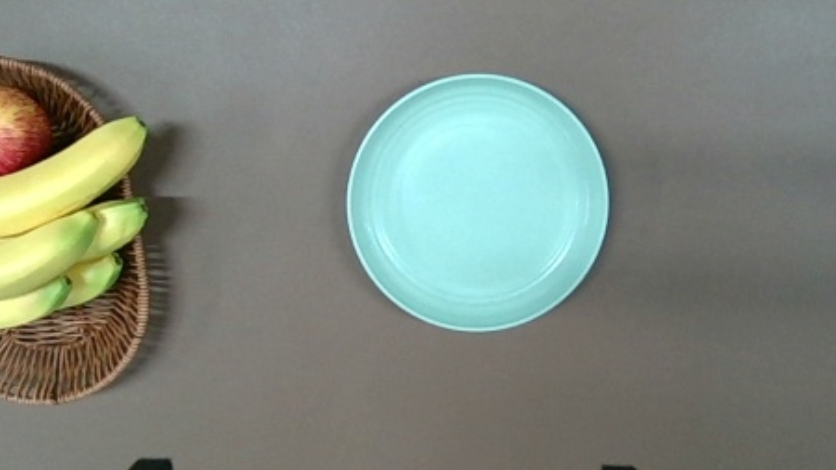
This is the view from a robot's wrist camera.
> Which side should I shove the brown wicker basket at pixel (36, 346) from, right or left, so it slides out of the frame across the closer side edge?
Right.
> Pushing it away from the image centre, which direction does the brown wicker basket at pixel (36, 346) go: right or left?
Left.
